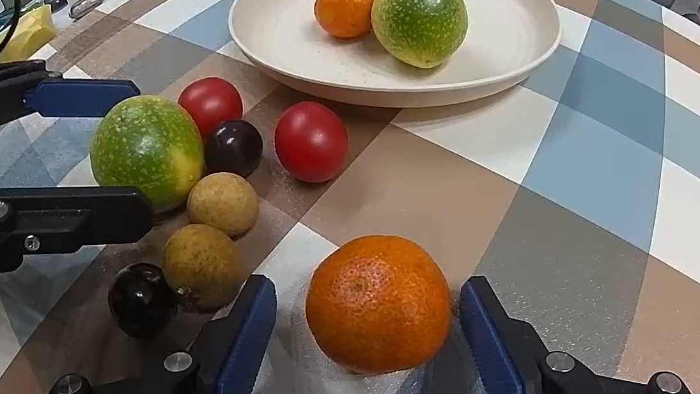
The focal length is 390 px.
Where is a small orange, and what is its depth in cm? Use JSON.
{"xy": [378, 302], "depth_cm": 9.4}
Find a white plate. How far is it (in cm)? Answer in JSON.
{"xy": [513, 17], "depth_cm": 22.6}
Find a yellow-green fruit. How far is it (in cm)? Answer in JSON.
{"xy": [204, 268], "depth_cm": 11.1}
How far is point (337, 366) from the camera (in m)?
0.116
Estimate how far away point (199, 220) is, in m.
0.130
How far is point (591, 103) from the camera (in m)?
0.186
